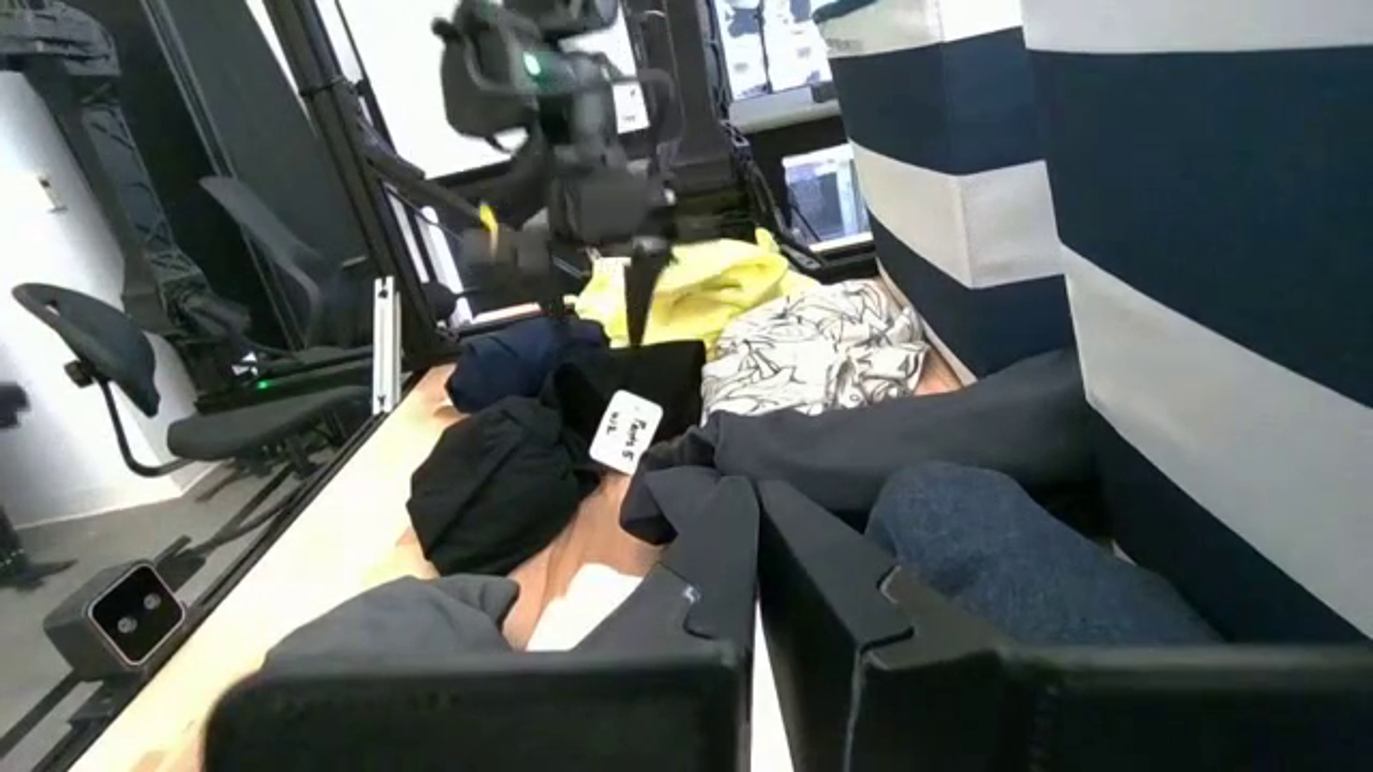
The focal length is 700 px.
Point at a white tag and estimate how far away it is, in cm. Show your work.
Pixel: (631, 419)
Endpoints: (608, 466), (643, 397)
Size in the image = √((643 - 608)² + (466 - 397)²) = 77 px
Real size ≈ 5.4 cm
Depth = focal length × real size / size in the image = 700 × 5.4 / 77 = 49.1 cm
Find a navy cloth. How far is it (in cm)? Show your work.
Pixel: (511, 357)
Endpoints: (448, 384), (603, 334)
Size in the image = √((603 - 448)² + (384 - 334)²) = 163 px
Real size ≈ 14.5 cm
Depth = focal length × real size / size in the image = 700 × 14.5 / 163 = 62.3 cm
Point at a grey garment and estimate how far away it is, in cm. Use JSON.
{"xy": [417, 622], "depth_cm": 28.8}
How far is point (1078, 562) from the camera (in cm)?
21.1
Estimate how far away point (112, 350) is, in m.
1.381
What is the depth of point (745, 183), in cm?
70.0
